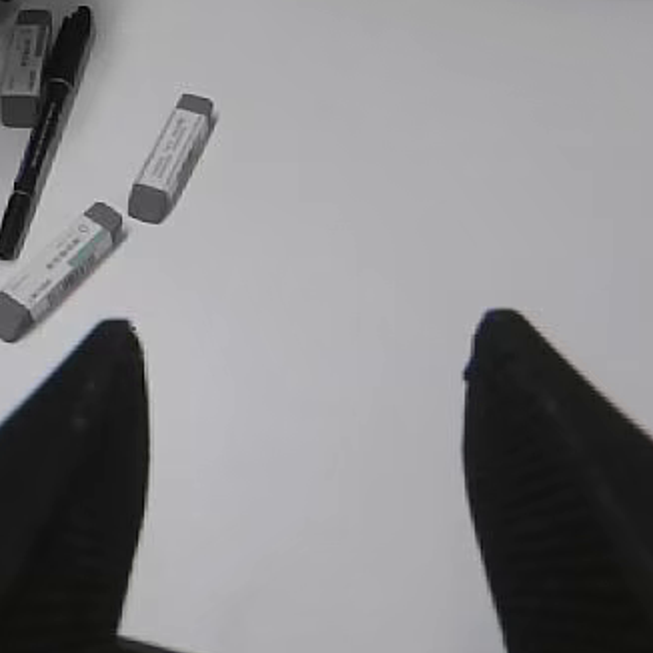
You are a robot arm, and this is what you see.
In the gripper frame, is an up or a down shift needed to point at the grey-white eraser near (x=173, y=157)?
down
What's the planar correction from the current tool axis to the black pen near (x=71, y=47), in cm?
10.0 centimeters to the left, then 4.8 centimeters down
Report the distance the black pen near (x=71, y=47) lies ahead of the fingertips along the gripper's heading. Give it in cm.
32.2 centimeters
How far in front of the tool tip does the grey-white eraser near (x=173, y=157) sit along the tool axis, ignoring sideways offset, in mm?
269 millimeters
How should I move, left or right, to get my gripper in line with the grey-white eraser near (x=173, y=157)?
left
